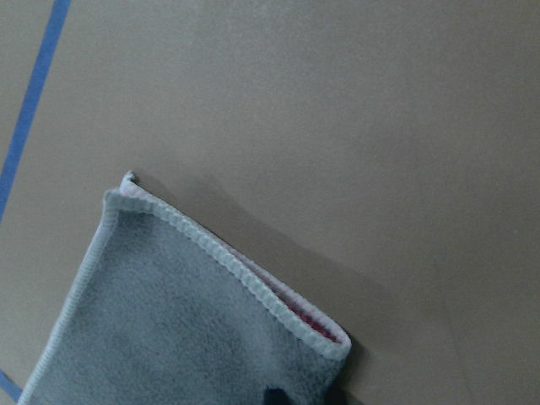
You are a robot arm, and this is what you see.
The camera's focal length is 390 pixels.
Prompt: Let me know the depth of point (302, 224). A rough figure will do. Write numbers in words.
Response: six inches

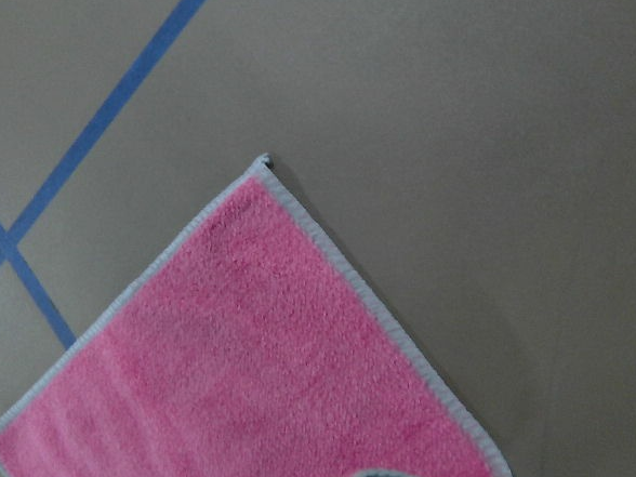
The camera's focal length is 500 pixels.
Prompt: Let me know the depth of point (532, 269). A rough figure will do. Write numbers in words.
Response: seven inches

